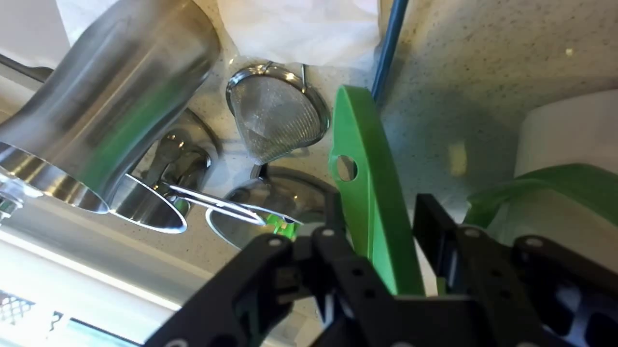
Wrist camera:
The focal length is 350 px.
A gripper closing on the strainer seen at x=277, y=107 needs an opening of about 72 mm.
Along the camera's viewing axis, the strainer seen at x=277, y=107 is 292 mm out.
